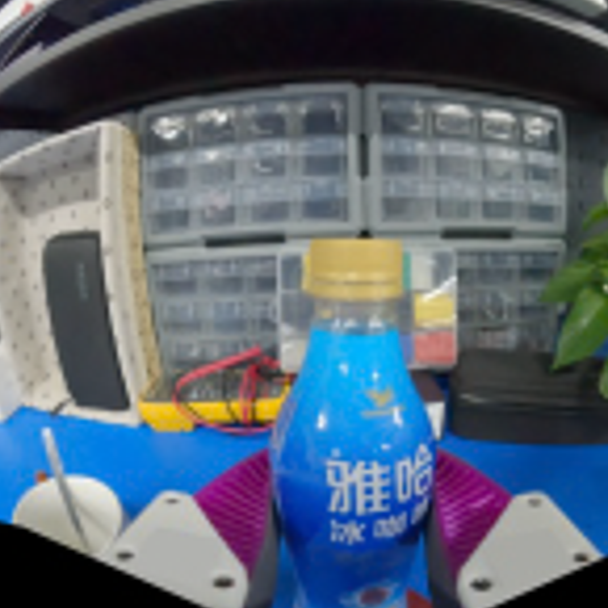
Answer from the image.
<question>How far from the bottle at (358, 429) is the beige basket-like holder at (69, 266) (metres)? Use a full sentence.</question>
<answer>The beige basket-like holder at (69, 266) and the bottle at (358, 429) are 0.394m apart.</answer>
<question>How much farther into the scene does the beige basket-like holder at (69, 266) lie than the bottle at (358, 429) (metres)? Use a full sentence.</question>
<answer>The depth gap between the bottle at (358, 429) and the farther beige basket-like holder at (69, 266) is 0.261m.</answer>
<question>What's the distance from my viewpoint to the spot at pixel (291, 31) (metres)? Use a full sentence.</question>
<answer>Relative to the camera, the spot at pixel (291, 31) sits at a depth of 0.327m.</answer>
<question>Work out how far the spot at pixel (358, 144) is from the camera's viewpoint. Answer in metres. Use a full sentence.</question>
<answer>The depth at the spot at pixel (358, 144) is 0.390m.</answer>
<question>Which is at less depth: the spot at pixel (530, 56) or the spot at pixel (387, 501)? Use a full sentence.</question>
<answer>Measured from the camera, the closer of the spot at pixel (530, 56) and the spot at pixel (387, 501) is the spot at pixel (387, 501).</answer>
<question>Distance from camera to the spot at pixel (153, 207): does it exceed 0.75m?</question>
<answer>nope</answer>
